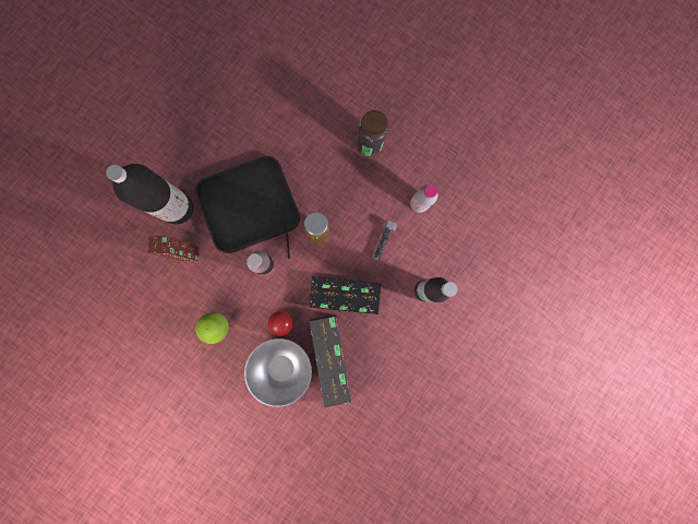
distance camera the box at 329,361
Report lengths in m. A rough figure will do. Reply in plain English.
Roughly 0.99 metres.
distance camera the surface at 124,157
Report lengths in m. A rough figure will do. Reply in plain English.
Roughly 1.08 metres.
distance camera the bottle at 260,262
Report lengths in m. A rough figure will do. Reply in plain English.
Roughly 0.93 metres.
distance camera the surface at 8,358
Report lengths in m. A rough figure will do. Reply in plain English.
Roughly 1.02 metres.
distance camera the surface at 226,399
Report lengths in m. A rough figure will do. Reply in plain English.
Roughly 1.04 metres.
